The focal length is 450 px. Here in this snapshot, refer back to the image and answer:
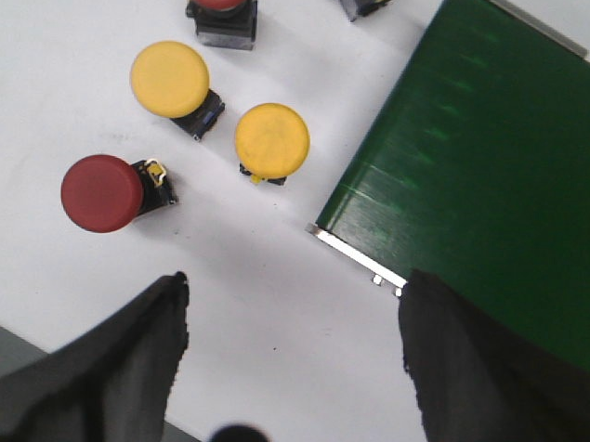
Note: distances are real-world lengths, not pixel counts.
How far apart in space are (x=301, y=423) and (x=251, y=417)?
0.033 m

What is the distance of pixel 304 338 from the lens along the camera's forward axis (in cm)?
30.5

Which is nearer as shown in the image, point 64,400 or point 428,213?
point 64,400

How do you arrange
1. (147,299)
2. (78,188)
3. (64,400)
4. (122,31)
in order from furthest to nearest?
1. (122,31)
2. (78,188)
3. (147,299)
4. (64,400)

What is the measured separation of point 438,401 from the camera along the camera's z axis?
101 mm

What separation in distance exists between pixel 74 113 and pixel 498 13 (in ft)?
0.843

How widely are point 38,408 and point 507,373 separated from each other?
69mm

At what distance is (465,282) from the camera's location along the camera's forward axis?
0.239 metres

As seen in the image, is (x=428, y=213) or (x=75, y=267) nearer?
(x=428, y=213)

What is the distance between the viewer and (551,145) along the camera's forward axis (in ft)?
0.791

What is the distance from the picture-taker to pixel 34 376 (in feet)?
0.233

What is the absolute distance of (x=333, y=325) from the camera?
1.003 ft

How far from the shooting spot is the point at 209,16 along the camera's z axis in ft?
0.844

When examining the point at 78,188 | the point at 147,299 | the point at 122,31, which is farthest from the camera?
the point at 122,31

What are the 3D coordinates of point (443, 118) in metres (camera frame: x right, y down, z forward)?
(0.078, -0.054, 0.236)

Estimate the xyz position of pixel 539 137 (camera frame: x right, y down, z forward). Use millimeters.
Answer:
(129, -44, 240)

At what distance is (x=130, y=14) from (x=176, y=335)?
25.5 cm

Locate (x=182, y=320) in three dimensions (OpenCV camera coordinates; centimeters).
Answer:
(-2.8, 2.5, 11.7)

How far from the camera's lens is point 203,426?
11.89 inches

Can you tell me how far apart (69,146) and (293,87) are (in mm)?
149

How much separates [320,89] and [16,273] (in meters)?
0.226

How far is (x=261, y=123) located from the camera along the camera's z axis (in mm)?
224
